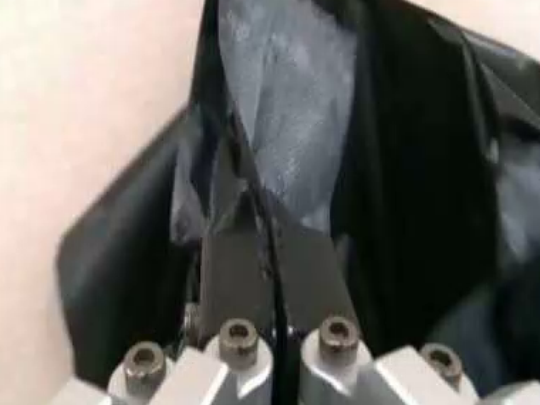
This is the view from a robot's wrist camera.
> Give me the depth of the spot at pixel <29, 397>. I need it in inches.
9.7
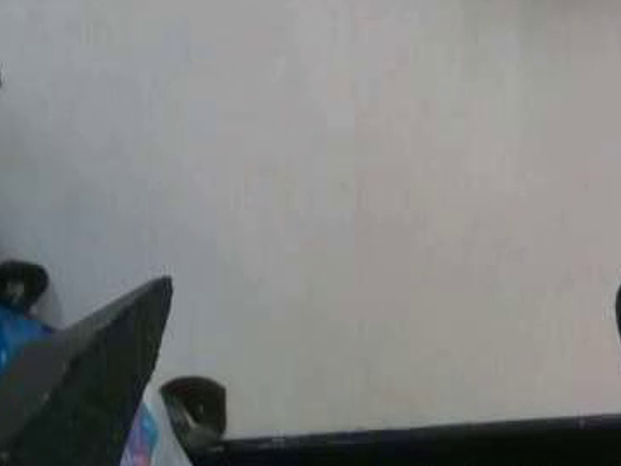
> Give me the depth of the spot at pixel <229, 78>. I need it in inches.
17.2
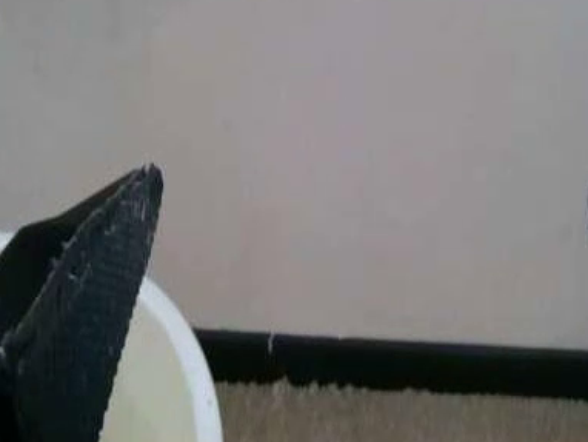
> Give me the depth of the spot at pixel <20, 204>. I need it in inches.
20.2
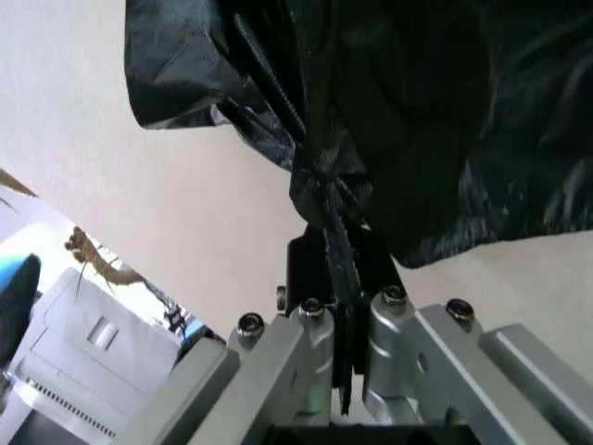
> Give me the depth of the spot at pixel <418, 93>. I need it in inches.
8.9
